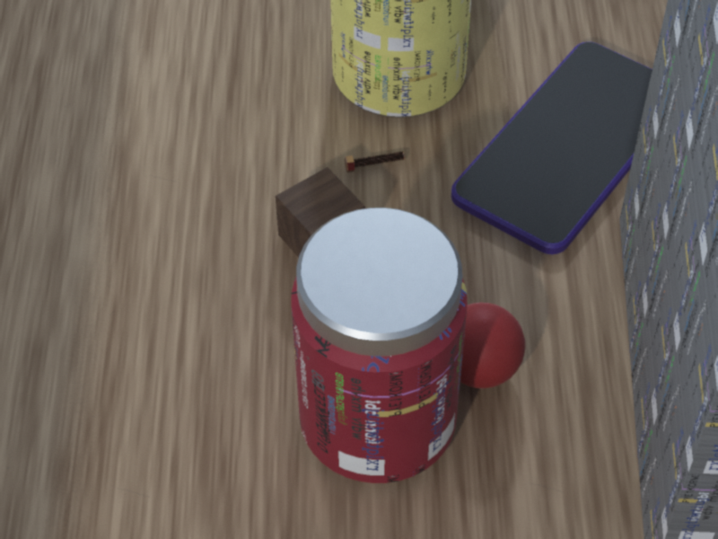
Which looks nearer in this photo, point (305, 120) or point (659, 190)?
point (659, 190)

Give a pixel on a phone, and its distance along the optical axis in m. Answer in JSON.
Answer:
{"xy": [560, 150], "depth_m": 0.757}

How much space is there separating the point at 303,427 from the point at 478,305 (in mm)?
98

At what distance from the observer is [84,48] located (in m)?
0.817

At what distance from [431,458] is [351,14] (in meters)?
0.235

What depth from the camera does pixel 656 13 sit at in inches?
32.74

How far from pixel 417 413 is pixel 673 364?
0.107 meters

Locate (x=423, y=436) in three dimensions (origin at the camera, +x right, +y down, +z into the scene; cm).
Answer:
(2.8, 7.2, 61.9)

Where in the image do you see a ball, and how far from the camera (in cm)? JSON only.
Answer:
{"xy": [491, 346], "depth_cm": 64.9}

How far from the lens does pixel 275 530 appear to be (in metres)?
0.634

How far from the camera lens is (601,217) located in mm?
740

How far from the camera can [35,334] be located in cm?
69.8

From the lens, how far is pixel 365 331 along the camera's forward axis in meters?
0.556

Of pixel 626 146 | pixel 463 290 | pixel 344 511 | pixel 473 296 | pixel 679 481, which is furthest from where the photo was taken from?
pixel 626 146

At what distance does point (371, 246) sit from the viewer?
0.581 meters

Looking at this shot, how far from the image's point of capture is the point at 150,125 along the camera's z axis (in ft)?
2.561

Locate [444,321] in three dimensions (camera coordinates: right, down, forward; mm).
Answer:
(34, 20, 567)

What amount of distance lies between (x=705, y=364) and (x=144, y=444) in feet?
0.888

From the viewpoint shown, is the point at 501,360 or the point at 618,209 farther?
the point at 618,209
